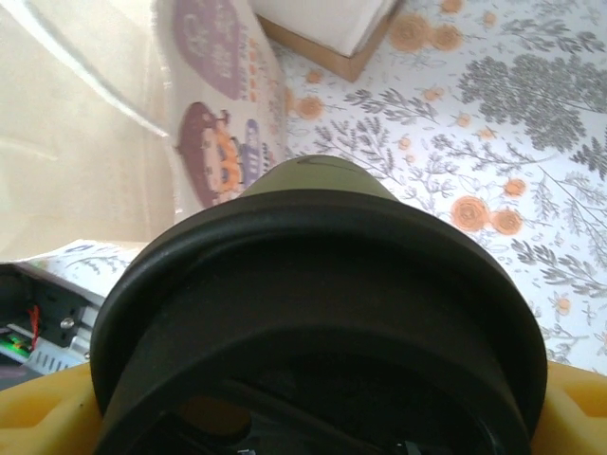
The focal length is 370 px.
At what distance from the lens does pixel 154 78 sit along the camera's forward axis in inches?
14.25

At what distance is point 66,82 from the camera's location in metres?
0.27

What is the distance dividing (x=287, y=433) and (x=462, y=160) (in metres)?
0.41

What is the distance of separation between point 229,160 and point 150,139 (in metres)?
0.14

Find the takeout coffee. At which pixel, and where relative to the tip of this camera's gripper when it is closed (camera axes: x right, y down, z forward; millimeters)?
[318,313], offset (0, -24, -43)

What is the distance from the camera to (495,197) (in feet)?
1.34

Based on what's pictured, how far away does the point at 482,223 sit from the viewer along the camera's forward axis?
0.41 meters

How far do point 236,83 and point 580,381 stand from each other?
0.899ft

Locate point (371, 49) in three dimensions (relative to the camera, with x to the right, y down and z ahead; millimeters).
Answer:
(73, -200, 416)

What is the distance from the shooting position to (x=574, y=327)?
1.285ft

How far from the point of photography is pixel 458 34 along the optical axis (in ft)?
1.38

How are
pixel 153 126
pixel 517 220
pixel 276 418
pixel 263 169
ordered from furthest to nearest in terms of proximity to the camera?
pixel 517 220 > pixel 263 169 > pixel 153 126 > pixel 276 418

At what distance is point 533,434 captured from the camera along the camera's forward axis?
7.1cm

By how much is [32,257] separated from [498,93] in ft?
1.49

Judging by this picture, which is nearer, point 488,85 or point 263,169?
point 263,169

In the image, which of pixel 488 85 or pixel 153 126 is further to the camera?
pixel 488 85

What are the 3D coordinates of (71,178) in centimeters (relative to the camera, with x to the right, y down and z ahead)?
(-16.9, -3.5, 26.5)

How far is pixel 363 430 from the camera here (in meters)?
0.07
